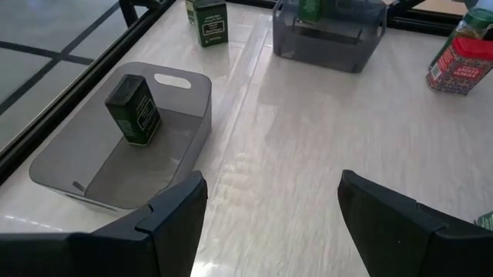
[request] Is the claim 'the black box seen at column 129, row 103 is not on the right side of the photo' correct?
1. yes
2. no
[reply] 1. yes
[request] Were the photo reflected across its vertical midline, where would the black box seen at column 129, row 103 end up, right or left?
1. left
2. right
[reply] 2. right
